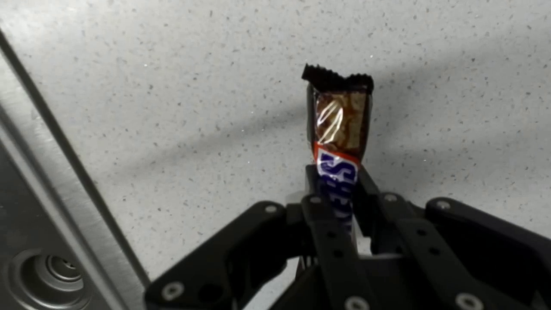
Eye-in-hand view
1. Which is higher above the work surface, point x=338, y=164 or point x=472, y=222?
Point x=472, y=222.
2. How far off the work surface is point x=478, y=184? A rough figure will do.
About 0 in.
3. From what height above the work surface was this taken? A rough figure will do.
About 9 in.
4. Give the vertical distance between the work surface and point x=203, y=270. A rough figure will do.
About 6 in.
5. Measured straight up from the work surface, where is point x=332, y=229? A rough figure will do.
About 5 in.
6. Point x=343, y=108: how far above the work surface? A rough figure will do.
About 3 in.
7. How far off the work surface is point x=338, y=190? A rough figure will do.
About 3 in.
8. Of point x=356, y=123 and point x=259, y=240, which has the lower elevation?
Point x=356, y=123.
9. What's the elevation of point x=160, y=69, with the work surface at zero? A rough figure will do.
About 0 in.
